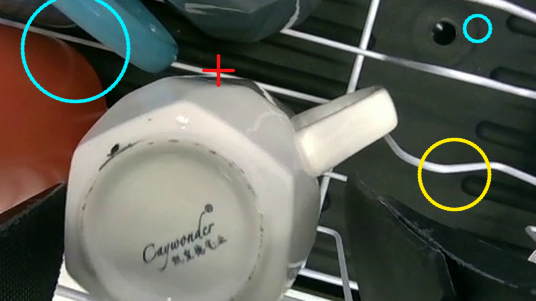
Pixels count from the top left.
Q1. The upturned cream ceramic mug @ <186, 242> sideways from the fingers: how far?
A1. 4 mm to the left.

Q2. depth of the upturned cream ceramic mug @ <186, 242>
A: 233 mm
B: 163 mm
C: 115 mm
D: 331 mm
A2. C

